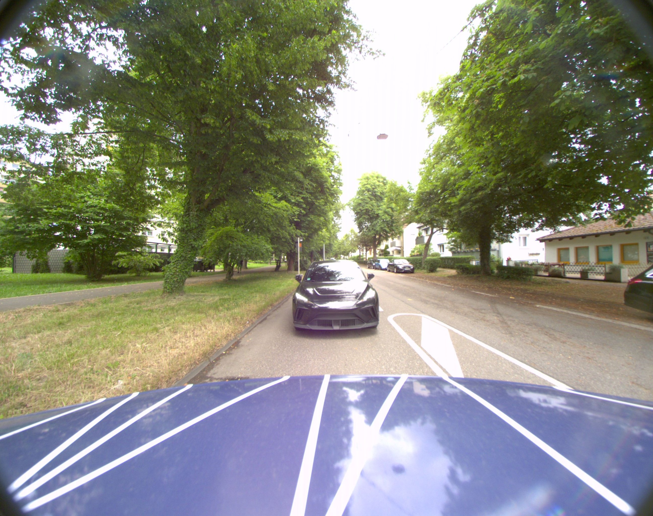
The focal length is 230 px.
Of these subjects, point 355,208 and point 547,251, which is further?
point 355,208

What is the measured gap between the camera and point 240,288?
36.7 ft

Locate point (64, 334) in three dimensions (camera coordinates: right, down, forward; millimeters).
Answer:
(-4915, 1383, 4281)

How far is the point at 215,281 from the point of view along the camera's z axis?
14.7 m

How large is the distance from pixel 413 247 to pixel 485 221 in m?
28.1

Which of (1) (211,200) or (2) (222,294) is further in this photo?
(2) (222,294)

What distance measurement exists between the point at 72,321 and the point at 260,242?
6.74 m

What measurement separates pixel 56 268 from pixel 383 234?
4052cm

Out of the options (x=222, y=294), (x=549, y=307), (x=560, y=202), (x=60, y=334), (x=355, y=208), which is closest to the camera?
(x=60, y=334)

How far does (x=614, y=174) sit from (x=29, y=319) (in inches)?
670

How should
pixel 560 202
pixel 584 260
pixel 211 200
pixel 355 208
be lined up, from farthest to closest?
pixel 355 208
pixel 584 260
pixel 560 202
pixel 211 200

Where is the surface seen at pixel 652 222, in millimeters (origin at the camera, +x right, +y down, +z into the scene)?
(17786, -2081, 12554)

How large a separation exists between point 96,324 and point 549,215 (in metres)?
20.2

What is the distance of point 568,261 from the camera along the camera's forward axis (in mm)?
16379

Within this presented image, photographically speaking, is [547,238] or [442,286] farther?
[547,238]

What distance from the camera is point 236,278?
16893mm

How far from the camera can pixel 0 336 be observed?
14.0 feet

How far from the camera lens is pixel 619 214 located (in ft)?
34.7

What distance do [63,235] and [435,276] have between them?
2306 cm

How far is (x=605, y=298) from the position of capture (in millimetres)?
8428

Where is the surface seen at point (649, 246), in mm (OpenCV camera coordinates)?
(17044, -773, 12159)

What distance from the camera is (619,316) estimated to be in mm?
6058

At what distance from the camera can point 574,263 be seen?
15884 mm
